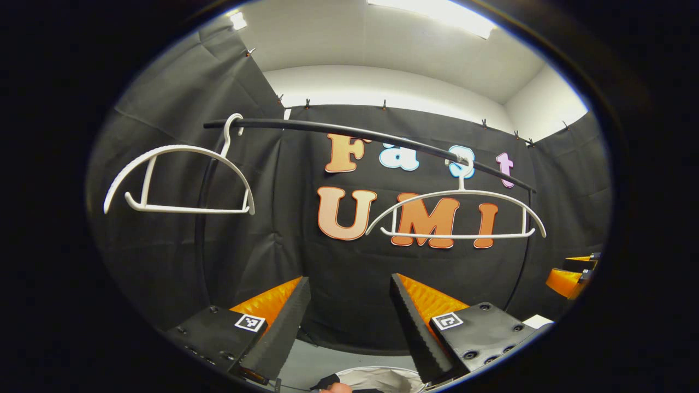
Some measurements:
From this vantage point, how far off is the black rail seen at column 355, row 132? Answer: 27.8 cm
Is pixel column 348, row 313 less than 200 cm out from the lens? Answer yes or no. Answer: yes
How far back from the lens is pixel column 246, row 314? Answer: 6.9 cm
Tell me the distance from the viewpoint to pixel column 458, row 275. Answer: 75.6 cm
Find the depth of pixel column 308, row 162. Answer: 104.4 cm
